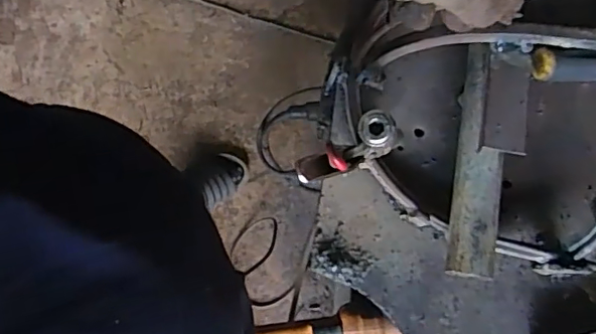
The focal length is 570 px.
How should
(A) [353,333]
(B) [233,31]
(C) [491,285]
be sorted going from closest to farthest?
(C) [491,285] < (A) [353,333] < (B) [233,31]

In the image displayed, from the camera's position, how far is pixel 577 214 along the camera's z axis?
1.448 ft

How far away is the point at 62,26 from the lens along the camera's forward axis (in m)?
1.330

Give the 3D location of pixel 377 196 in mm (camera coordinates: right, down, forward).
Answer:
(60, 23, 432)

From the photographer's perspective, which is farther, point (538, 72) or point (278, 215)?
point (278, 215)

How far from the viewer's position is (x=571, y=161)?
45.0 centimetres

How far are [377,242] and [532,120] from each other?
0.166 metres

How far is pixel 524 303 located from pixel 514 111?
0.156 m

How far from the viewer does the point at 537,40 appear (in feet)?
1.169

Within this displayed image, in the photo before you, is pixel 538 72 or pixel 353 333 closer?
pixel 538 72

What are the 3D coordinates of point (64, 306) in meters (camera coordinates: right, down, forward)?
(-0.093, 0.055, 0.226)

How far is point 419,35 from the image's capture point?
0.377 m

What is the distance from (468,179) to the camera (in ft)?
1.302

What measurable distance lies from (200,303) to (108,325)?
0.061 m

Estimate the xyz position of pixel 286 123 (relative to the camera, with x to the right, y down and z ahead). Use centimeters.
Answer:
(-2.6, -10.0, 129.9)

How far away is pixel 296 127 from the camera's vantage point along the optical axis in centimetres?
129.5

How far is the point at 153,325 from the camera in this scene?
0.831 ft

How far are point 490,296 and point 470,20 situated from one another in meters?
0.208

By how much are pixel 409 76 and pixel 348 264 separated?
0.521ft

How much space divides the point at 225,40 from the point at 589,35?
3.534 ft

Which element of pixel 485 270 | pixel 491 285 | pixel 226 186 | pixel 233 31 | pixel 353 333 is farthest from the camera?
pixel 233 31

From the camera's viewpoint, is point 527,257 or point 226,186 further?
point 226,186

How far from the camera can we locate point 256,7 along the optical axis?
53.99 inches
